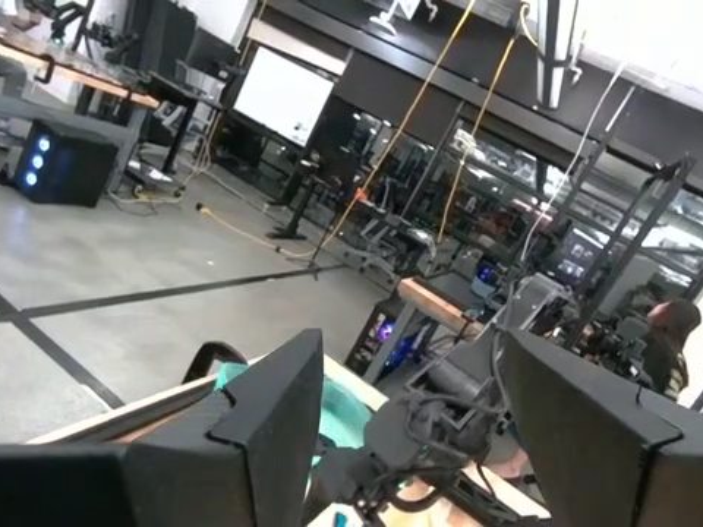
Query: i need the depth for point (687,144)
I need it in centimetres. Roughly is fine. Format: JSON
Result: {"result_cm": 394}
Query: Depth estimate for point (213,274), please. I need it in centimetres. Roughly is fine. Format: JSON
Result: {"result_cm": 330}
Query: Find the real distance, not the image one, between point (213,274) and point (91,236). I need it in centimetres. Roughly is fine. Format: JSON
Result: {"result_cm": 77}
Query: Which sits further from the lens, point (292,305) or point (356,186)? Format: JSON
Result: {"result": "point (356,186)"}
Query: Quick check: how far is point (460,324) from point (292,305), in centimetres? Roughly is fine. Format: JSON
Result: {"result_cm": 171}
